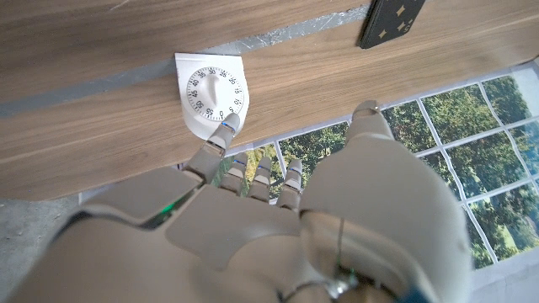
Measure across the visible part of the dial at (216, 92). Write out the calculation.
Actual span: about 6.4 cm
Opposite edges: (190, 105), (239, 81)
Span in pixels = sqrt((239 - 190)^2 + (105 - 81)^2) = 55 px
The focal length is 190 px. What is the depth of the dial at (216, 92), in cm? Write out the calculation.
Distance from the camera = focal length * actual span / span in pixels = 190 * 6.4 / 55 = 22.1 cm
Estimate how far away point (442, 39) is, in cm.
33.5
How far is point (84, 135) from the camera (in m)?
0.29
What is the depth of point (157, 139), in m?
0.35
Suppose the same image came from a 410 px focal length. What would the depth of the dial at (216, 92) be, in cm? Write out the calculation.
Distance from the camera = focal length * actual span / span in pixels = 410 * 6.4 / 55 = 47.7 cm
